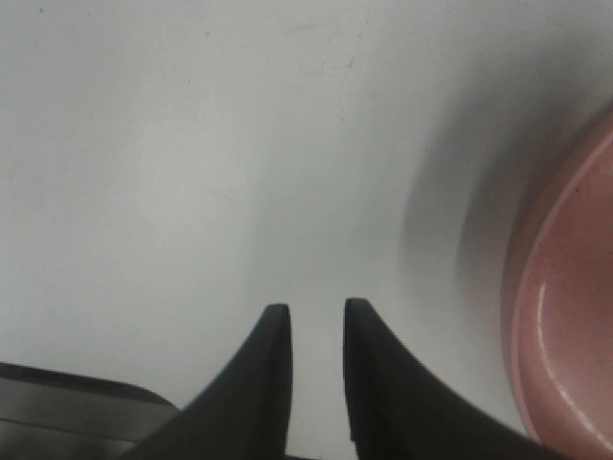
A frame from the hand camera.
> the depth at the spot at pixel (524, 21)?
18.0 centimetres
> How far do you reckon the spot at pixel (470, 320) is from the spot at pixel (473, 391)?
3.2 centimetres
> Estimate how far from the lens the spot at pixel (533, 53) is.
18.2 centimetres
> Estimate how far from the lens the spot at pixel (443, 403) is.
7.7 centimetres
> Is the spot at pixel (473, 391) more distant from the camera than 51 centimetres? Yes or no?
no
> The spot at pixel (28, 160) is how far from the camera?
19.2 centimetres
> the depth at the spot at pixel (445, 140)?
18.8 centimetres
